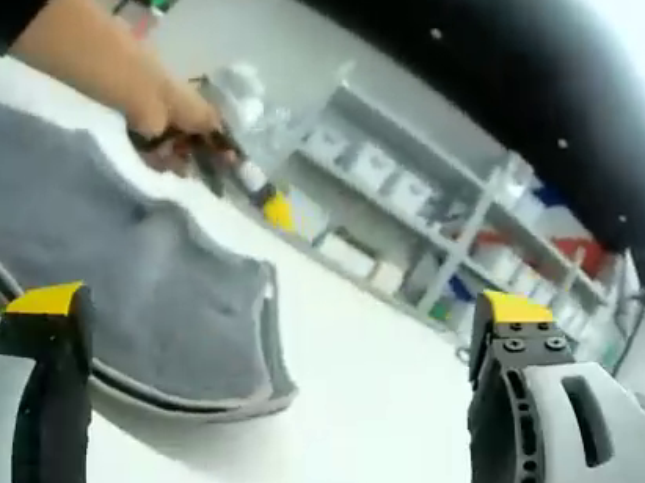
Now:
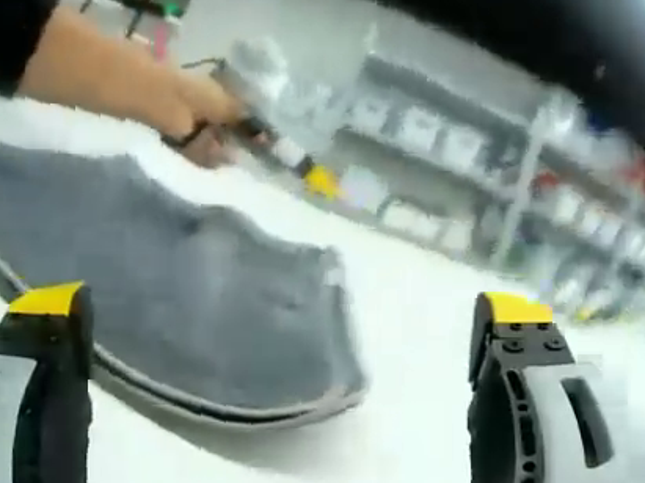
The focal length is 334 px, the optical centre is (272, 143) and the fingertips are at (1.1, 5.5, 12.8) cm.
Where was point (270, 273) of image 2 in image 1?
[210, 276]
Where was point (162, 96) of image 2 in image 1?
[144, 92]
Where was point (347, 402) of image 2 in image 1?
[276, 404]
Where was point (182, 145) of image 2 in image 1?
[150, 144]
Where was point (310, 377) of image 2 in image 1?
[237, 377]
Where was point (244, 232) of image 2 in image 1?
[187, 231]
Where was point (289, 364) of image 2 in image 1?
[218, 362]
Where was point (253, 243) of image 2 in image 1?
[196, 245]
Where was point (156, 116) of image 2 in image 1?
[131, 108]
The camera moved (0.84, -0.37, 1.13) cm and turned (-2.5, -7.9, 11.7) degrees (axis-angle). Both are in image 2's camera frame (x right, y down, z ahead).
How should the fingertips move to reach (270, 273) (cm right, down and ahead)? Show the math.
In image 1: (210, 276)
Lens distortion: too large to triangulate
Depth by eye ≈ 30.8 cm
Right of the camera ≈ -0.2 cm
Down from the camera ≈ 12.7 cm
From the fingertips = (right, down, depth) - fingertips = (-0.2, 12.7, 30.8) - (1.1, 5.5, 12.8) = (-1.3, 7.2, 18.0) cm
Between the fingers? no
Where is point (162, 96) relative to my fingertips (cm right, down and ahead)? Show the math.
In image 1: (144, 92)
Lens distortion: too large to triangulate
Depth by eye ≈ 30.4 cm
Right of the camera ≈ -10.5 cm
Down from the camera ≈ -4.5 cm
From the fingertips = (right, down, depth) - fingertips = (-10.5, -4.5, 30.4) - (1.1, 5.5, 12.8) = (-11.6, -10.0, 17.6) cm
Between the fingers? no
